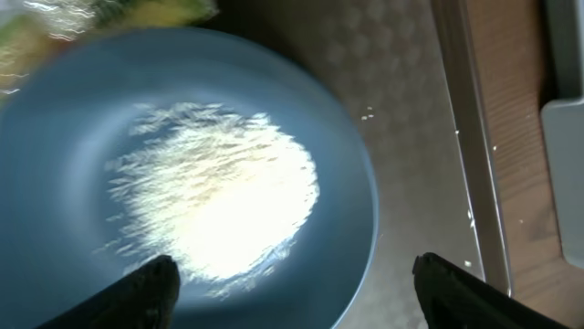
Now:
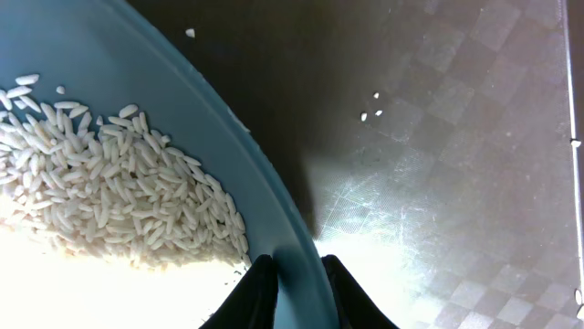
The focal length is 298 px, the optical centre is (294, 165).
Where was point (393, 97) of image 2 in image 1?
[372, 106]
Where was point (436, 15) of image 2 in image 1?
[389, 70]
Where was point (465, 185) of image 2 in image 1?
[407, 149]
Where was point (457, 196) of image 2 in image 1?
[404, 155]
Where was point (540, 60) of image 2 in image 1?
[434, 90]
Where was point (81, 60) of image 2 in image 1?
[233, 86]
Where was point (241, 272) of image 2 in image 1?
[301, 195]
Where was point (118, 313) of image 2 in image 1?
[232, 223]
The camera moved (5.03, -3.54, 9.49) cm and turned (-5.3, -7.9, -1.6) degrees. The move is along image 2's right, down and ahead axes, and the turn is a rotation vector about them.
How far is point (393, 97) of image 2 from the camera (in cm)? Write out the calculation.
In image 1: (372, 106)
Lens distortion: small
Corrected for the turn = (372, 106) rotated by (5.3, 7.9, 1.6) degrees = (423, 76)
Parallax in x = 423 - 393 = 30 px
Pixels from centre = 423 - 294 = 129 px
Depth = (focal length * move right - pixels from centre * move ahead) / parallax = (298 * 5.03 - 129 * 9.49) / 30 = (1498.94 - 1224.21) / 30 = 274.73 / 30 = 9.2 cm
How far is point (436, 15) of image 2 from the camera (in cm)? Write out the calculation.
In image 1: (389, 70)
Lens distortion: small
Corrected for the turn = (389, 70) rotated by (5.3, 7.9, 1.6) degrees = (444, 36)
Parallax in y = 36 - 15 = 21 px
Pixels from centre = 36 - 165 = -129 px
Depth = (focal length * move down - pixels from centre * move ahead) / parallax = (298 * (-3.54) - (-129) * 9.49) / 21 = (-1054.92 - (-1224.21)) / 21 = 169.29 / 21 = 8.1 cm
